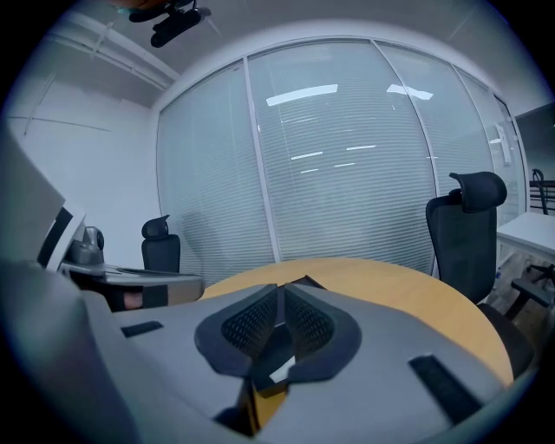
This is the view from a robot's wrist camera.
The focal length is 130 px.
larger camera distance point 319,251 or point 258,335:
point 319,251
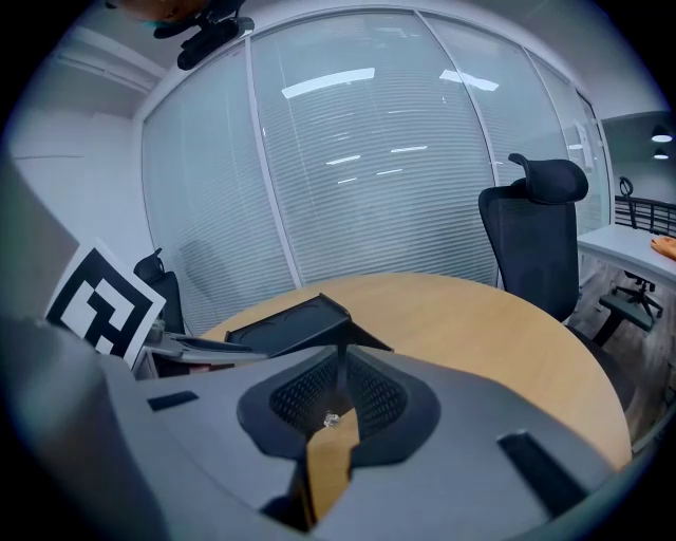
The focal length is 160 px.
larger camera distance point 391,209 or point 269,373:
point 391,209
